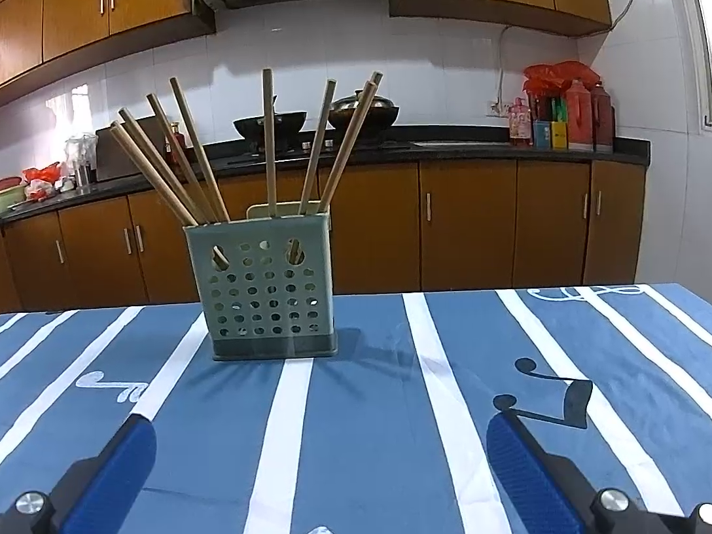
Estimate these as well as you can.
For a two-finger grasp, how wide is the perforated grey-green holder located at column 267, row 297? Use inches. About 5.0 inches.
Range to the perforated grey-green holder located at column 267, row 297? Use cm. 37.1 centimetres from the camera.
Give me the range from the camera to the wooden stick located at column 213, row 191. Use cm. Looks like 32.3 centimetres.
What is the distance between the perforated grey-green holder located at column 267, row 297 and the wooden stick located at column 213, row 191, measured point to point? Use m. 0.110 metres or so.
